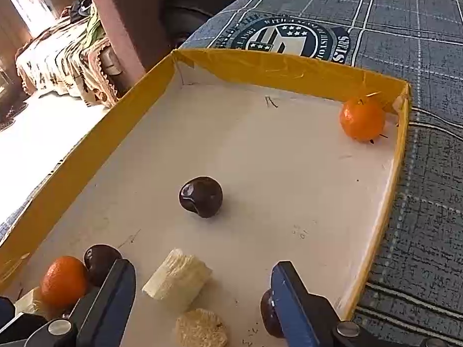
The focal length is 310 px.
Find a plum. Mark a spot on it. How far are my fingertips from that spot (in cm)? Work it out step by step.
Where the fingertips would meet: pixel (204, 271), depth ≈ 12.9 cm
Plum: pixel (200, 196), depth ≈ 20.8 cm
Forward = object depth - fingertip depth = 20.8 - 12.9 = 7.9 cm
Right of the fingertips ≈ -0.2 cm
Down from the fingertips ≈ -2.9 cm
Total distance = sqrt(forward^2 + right^2 + down^2) = sqrt(7.9^2 + (-0.2)^2 + (-2.9)^2) = 8.4 cm
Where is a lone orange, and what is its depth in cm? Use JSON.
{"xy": [362, 118], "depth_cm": 20.2}
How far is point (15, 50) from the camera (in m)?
2.429
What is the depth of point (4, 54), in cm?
236.3
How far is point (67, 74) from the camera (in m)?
1.772
